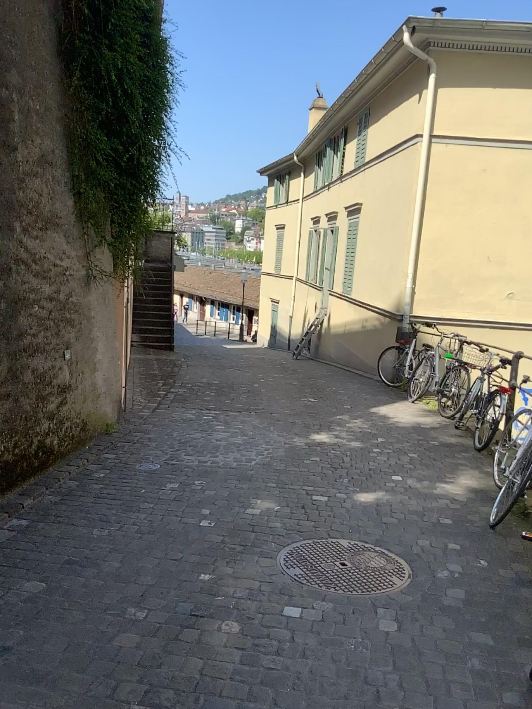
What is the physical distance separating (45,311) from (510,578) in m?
3.62

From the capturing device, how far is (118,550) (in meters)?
3.31

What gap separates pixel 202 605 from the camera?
277cm

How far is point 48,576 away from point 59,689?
0.91m

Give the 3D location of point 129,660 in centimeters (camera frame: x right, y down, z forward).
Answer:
(-51, 115, 232)

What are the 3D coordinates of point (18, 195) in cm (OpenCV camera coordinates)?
(-170, -109, 426)

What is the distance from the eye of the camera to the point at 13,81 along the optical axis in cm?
424

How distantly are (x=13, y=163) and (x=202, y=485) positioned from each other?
2.57 m

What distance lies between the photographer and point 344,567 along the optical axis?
10.7 ft

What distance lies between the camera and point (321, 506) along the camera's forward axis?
422 cm

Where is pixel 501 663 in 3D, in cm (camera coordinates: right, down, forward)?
(93, 122, 243)

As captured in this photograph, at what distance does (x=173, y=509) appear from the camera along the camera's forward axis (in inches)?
157

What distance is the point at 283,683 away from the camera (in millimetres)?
2229

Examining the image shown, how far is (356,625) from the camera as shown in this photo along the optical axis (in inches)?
105

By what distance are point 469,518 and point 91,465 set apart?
2824 mm

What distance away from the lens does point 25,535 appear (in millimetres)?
3451

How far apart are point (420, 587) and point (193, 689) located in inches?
53.8

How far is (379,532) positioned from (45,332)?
2.83 metres
